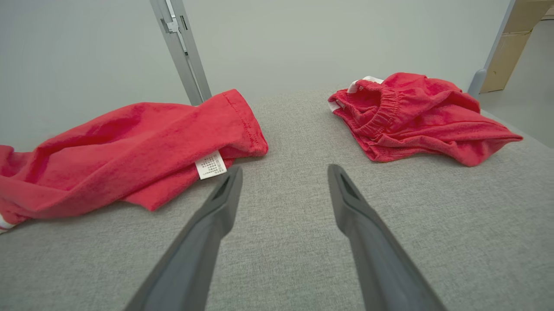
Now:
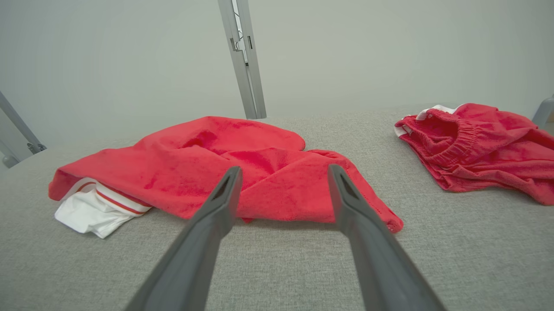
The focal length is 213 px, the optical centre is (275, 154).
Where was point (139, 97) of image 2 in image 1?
[64, 93]
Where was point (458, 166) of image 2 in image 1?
[382, 135]
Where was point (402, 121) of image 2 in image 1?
[334, 95]
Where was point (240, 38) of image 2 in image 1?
[172, 18]
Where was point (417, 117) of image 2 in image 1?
[348, 90]
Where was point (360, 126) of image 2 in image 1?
[298, 104]
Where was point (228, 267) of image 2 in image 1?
[135, 274]
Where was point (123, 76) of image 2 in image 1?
[41, 69]
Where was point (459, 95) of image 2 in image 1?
[401, 71]
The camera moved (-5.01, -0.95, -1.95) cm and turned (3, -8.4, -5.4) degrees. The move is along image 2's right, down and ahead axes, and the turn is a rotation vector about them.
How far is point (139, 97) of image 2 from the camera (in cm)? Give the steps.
Same point in image 1: (64, 93)
Lens distortion: too large to triangulate
Depth ≈ 75.5 cm
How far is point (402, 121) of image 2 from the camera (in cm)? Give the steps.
Same point in image 1: (334, 95)
Lens distortion: small
Without the rotation = (334, 95) rotated by (-3, 8.4, 5.4) degrees = (373, 111)
Disparity in x = 373 - 402 = -29 px
Pixels from centre = 373 - 275 = 98 px
Depth = (focal length * move right - pixels from centre * move ahead) / disparity = (213 * (-5.01) - 98 * (-1.95)) / (-29) = (-1067.13 - (-191.1)) / (-29) = -876.03 / (-29) = 30.2 cm
